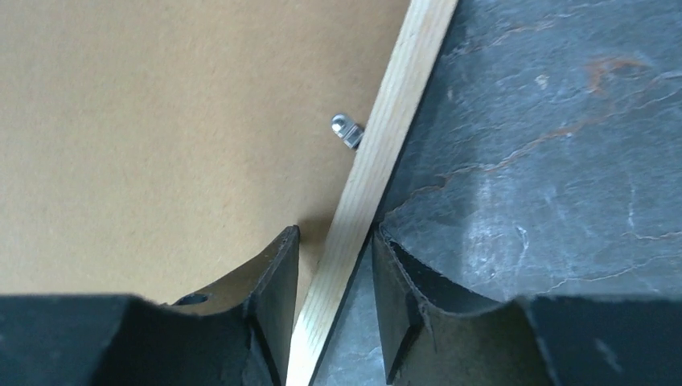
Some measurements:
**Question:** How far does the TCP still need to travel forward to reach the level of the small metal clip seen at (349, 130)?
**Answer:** roughly 0.036 m

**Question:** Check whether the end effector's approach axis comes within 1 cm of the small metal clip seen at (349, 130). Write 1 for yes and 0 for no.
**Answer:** 0

